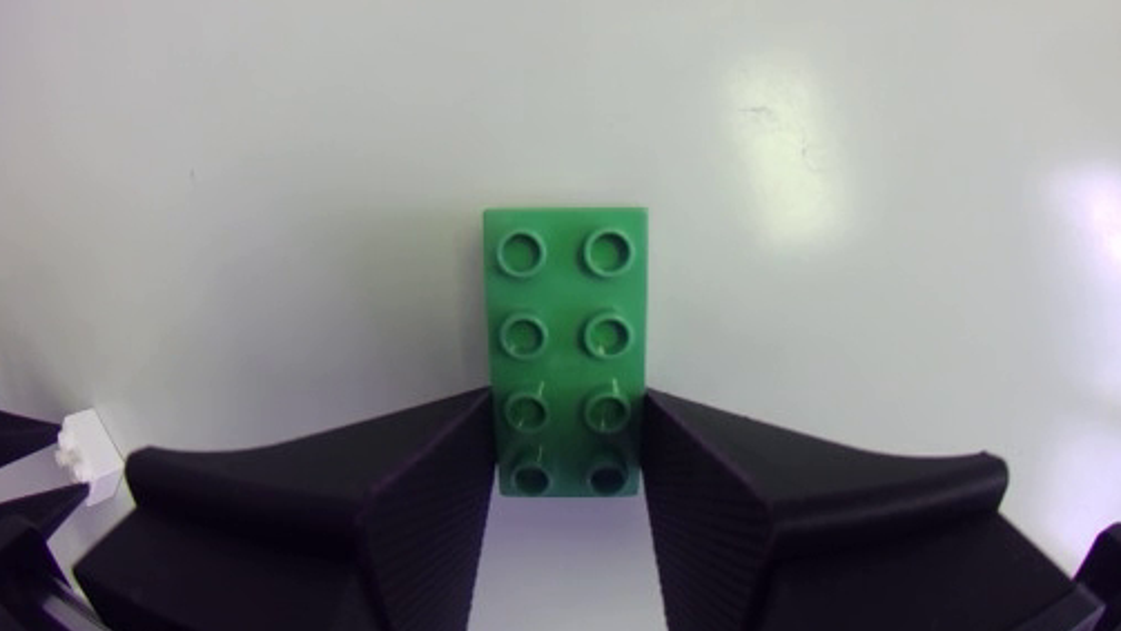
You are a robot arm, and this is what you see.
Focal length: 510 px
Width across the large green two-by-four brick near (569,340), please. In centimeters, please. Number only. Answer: 3.3
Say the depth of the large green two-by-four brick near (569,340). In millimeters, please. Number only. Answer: 106
